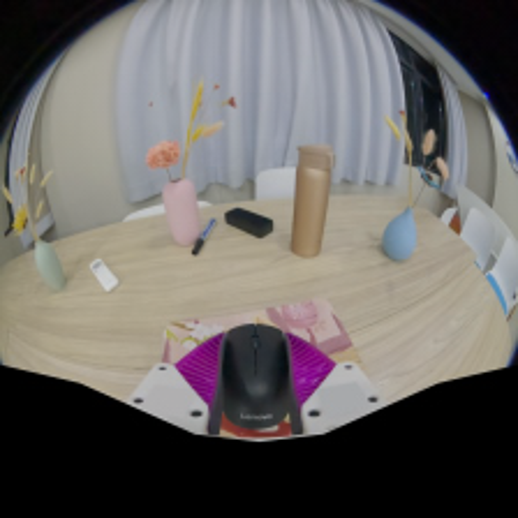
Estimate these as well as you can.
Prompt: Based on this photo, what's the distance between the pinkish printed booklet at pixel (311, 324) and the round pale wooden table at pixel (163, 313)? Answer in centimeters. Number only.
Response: 22.8

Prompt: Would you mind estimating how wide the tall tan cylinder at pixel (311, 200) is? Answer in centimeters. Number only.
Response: 5.7

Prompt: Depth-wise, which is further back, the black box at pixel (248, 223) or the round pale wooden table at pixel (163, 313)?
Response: black box

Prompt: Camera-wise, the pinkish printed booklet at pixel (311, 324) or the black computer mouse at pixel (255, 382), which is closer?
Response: black computer mouse

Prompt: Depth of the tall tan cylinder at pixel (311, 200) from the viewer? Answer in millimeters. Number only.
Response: 326

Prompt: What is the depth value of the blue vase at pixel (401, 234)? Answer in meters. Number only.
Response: 0.341

